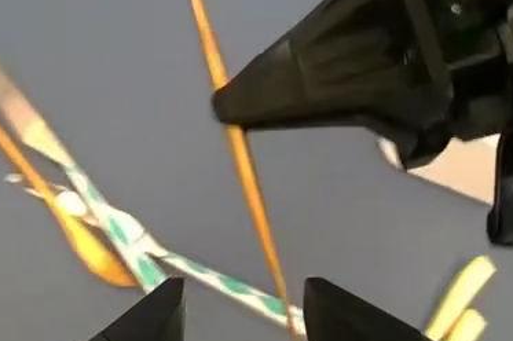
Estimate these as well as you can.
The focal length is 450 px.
Prompt: Seen by the camera, which item is not farther right, the gold-coloured utensil at [98, 259] or the slim wooden stick at [245, 167]?
Response: The gold-coloured utensil.

Prompt: Would turning the camera left swing it away from or toward the gold-coloured utensil at [98, 259]?
Response: Toward.

Prompt: After a quarter turn clockwise of the image, which of the slim wooden stick at [245, 167] or the gold-coloured utensil at [98, 259] lies closer to the left edge?
Response: The gold-coloured utensil.

Prompt: If you index the photo as a matrix with rows counted from the top, does the slim wooden stick at [245, 167] sit in an earlier row than the gold-coloured utensil at [98, 259]?
Response: Yes.

